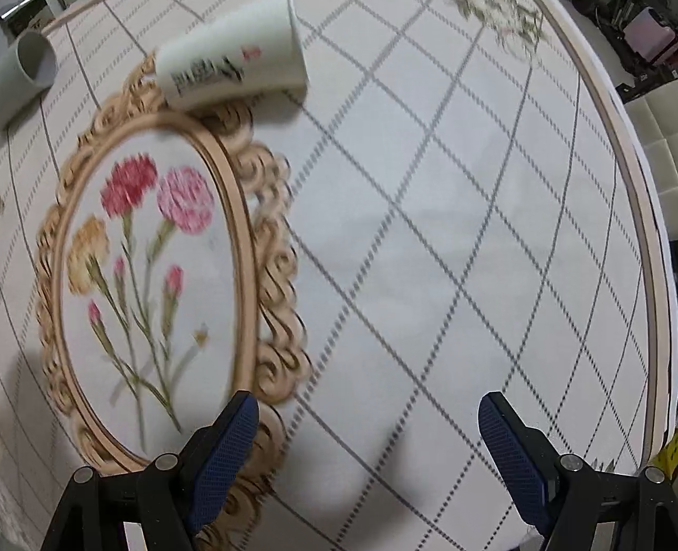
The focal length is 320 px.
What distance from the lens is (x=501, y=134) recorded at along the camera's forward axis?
206 millimetres

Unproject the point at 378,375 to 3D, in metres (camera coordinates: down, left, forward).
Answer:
(0.057, -0.023, 0.179)

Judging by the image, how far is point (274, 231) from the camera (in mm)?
186

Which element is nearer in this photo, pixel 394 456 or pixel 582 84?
pixel 394 456

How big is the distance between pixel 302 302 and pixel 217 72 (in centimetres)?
14.8

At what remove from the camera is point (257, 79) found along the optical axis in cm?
16.4

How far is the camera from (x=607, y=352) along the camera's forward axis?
0.623ft

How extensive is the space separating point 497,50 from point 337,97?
0.170 metres

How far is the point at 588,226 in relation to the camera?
20.2 centimetres

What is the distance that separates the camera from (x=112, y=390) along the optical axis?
0.550 ft

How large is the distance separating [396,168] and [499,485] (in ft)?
0.753

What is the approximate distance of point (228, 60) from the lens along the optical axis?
0.486 ft

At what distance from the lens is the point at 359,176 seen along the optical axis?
0.194m

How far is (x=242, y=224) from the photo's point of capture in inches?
7.31

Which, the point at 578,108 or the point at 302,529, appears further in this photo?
the point at 578,108

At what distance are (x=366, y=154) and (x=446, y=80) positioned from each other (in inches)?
3.95

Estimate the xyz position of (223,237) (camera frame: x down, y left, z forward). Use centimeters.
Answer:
(-2.3, 6.9, 18.4)

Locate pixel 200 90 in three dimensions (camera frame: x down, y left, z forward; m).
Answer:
(-0.115, 0.087, 0.163)

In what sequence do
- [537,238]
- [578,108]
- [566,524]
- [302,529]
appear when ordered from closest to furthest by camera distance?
[566,524], [302,529], [537,238], [578,108]

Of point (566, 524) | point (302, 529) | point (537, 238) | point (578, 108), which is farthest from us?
point (578, 108)

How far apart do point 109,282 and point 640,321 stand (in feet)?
1.406

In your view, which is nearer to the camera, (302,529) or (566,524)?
(566,524)

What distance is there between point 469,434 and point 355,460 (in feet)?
0.245
